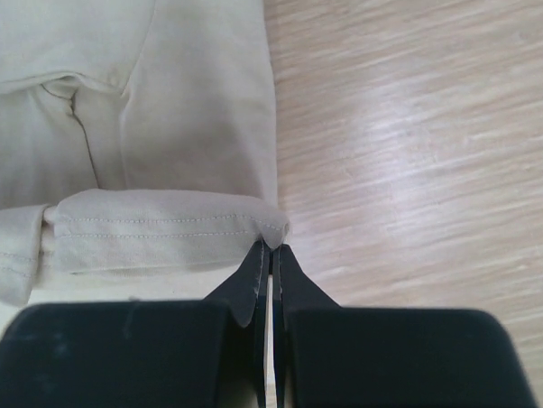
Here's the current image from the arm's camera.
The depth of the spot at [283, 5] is 19.5 cm.
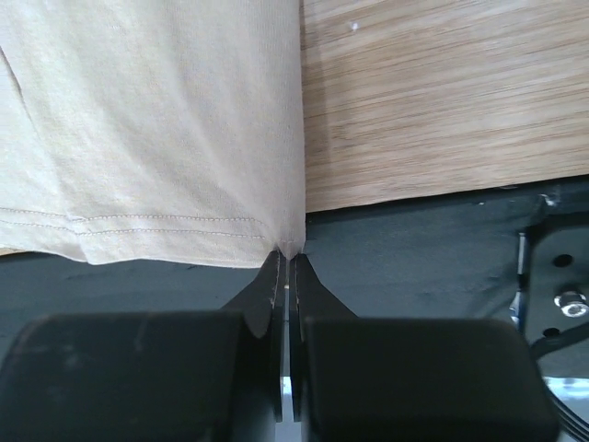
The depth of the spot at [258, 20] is 10.7 cm.
